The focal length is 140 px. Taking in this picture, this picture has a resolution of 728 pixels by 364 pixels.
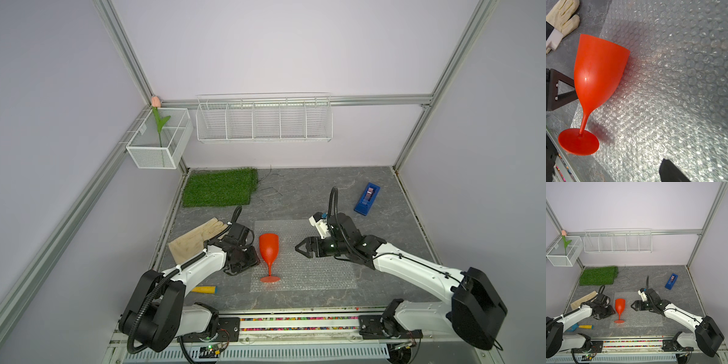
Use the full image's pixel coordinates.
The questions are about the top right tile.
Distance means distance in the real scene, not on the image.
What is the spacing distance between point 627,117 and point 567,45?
260mm

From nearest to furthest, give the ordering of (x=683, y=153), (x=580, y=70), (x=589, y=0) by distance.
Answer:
(x=580, y=70) → (x=683, y=153) → (x=589, y=0)

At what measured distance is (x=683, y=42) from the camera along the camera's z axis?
0.205m

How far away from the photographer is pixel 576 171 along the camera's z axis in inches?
11.06

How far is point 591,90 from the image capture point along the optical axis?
0.174 meters

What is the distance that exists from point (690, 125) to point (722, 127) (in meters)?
0.030

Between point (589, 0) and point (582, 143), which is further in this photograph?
point (589, 0)

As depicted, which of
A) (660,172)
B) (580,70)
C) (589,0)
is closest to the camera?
(660,172)

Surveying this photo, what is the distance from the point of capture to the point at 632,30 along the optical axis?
9.72 inches

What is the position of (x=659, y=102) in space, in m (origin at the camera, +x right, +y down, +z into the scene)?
(0.029, 0.015, 0.211)

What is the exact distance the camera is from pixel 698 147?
0.605 ft

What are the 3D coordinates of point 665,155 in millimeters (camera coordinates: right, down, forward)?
(36, 81, 200)

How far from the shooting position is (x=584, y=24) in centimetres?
31.7

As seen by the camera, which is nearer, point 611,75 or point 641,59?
point 611,75

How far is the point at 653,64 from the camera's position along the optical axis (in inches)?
8.72

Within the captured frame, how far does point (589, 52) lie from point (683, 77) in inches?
5.05

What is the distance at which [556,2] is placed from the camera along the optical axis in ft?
1.319

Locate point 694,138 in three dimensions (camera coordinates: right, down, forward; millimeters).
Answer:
(66, 53, 188)

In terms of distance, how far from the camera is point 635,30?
0.244 meters

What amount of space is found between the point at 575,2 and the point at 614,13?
13.7cm

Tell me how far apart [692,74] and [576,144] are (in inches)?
7.48

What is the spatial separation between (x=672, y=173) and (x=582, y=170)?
0.256 meters

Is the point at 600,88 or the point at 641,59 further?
the point at 641,59
